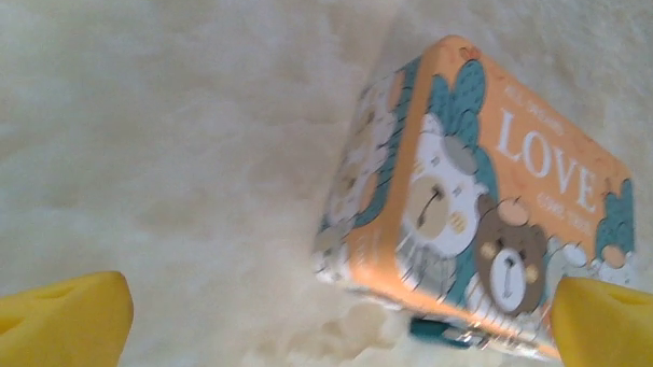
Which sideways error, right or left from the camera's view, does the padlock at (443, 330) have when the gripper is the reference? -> right
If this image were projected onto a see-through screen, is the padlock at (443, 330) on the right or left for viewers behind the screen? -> left
